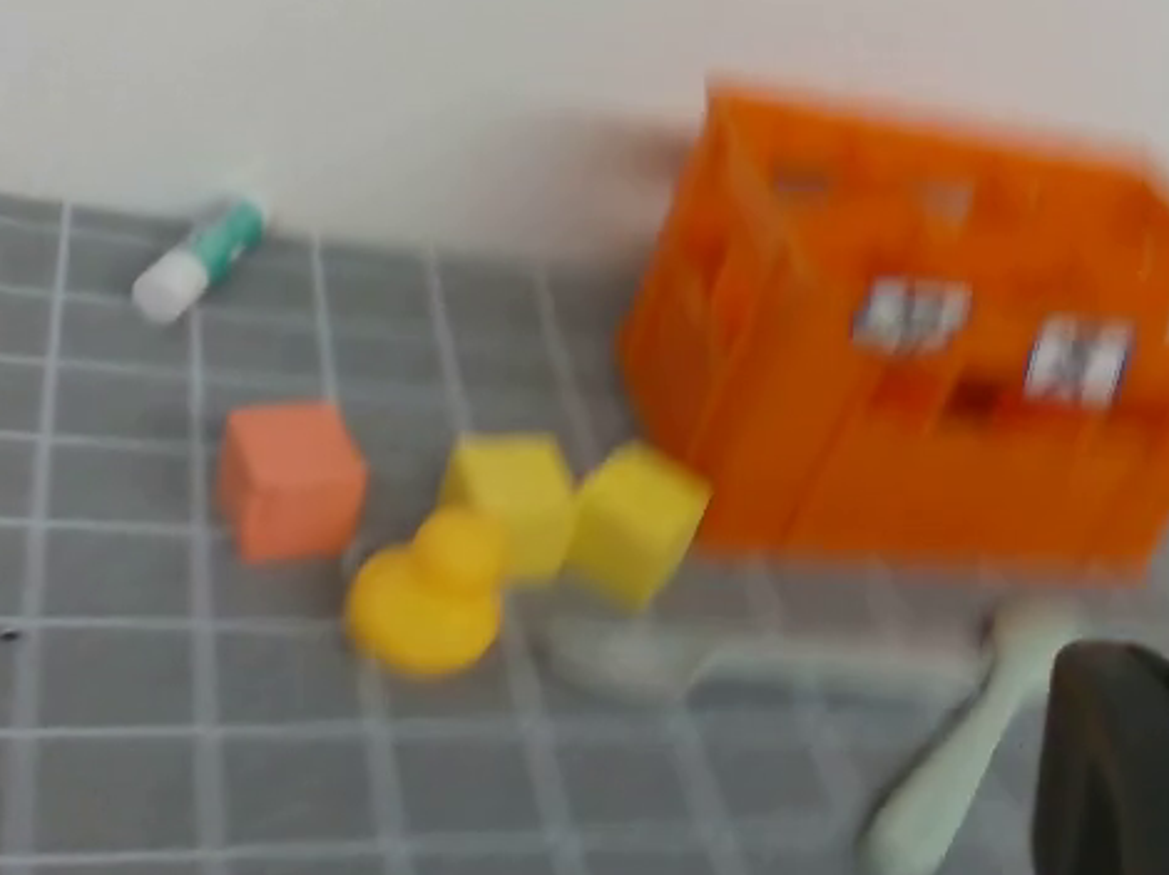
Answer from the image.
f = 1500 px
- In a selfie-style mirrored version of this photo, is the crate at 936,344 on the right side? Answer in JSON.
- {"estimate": "no"}
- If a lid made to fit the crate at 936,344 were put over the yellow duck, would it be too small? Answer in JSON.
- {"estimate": "no"}
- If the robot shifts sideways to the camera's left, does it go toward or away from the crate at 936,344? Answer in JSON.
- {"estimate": "away from"}
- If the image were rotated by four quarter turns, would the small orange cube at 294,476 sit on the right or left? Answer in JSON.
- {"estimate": "left"}
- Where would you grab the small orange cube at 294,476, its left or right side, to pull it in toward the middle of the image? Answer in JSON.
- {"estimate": "right"}
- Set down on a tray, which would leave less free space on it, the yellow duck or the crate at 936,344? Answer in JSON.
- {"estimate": "the crate"}
